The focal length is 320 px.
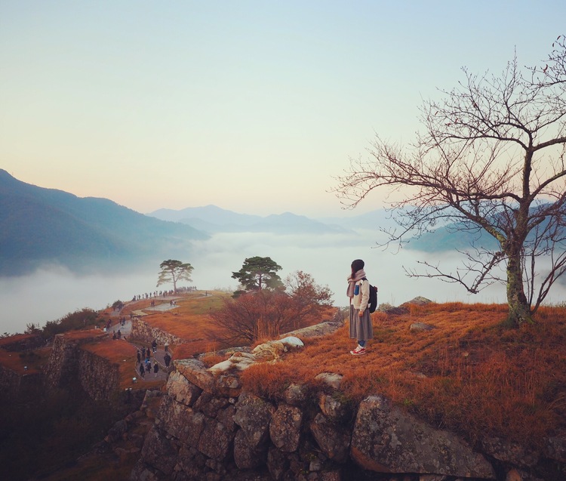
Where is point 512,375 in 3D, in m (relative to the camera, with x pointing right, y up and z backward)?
(4.69, -2.76, -6.54)

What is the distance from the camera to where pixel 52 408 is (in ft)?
107

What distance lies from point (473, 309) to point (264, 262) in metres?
32.6

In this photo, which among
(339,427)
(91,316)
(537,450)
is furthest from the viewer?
(91,316)

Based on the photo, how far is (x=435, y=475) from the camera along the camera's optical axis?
5.89 meters

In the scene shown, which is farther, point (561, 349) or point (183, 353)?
point (183, 353)

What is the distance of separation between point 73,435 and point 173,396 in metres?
23.3

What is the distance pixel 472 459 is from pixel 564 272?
4.45 m

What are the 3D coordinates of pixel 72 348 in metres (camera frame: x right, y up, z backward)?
(-26.41, -13.51, -40.12)

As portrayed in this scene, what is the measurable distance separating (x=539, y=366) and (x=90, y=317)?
67353 mm

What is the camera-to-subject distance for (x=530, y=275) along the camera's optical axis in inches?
322

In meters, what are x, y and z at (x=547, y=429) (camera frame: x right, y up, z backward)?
(4.51, -3.21, -5.46)

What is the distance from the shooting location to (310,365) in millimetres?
9211

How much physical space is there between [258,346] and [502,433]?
738 cm

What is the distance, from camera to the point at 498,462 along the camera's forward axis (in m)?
5.69

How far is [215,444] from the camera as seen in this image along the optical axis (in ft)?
27.8

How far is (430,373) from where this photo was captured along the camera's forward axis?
7547mm

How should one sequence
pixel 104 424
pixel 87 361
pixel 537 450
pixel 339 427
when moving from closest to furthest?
pixel 537 450 < pixel 339 427 < pixel 104 424 < pixel 87 361

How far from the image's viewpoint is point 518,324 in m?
8.67

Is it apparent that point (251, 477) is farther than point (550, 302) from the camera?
No

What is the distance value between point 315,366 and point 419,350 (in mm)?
2939

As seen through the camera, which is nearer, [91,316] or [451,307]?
[451,307]

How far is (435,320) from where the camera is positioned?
12.0 metres
